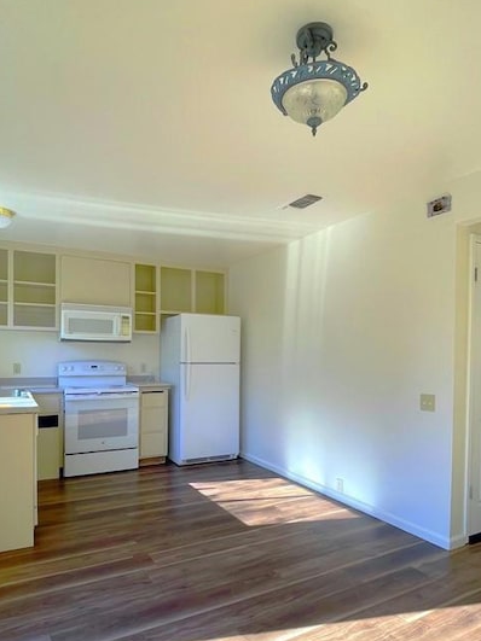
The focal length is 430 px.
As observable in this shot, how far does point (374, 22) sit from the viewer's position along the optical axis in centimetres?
160

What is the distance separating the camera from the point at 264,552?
2.65m

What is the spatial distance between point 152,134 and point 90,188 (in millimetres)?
993

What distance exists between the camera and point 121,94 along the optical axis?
79.8 inches

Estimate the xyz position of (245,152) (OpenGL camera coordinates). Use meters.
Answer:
(0.03, 0.93, -2.57)

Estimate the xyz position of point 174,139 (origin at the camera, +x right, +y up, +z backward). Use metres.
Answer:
(-0.36, 0.95, -2.43)

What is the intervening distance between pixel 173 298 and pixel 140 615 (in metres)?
4.01

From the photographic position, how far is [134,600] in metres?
2.09

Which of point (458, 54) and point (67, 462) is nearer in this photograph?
point (458, 54)

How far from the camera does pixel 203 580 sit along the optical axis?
2301mm

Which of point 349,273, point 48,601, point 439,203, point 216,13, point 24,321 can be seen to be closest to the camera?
point 216,13

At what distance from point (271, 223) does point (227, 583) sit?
114 inches

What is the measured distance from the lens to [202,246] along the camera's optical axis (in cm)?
470

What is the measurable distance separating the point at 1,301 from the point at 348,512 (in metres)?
4.05

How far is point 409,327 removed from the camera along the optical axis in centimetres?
317

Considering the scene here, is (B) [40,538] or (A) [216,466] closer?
(B) [40,538]

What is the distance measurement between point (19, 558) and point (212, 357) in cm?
289

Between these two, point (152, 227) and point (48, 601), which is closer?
point (48, 601)

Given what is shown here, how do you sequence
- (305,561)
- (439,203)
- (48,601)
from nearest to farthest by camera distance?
(48,601), (305,561), (439,203)

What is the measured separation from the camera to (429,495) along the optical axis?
2.90m

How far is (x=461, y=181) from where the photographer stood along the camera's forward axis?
9.53 ft

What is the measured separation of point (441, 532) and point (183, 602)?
182 cm

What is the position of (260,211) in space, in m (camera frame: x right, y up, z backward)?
(0.16, 0.86, -3.63)
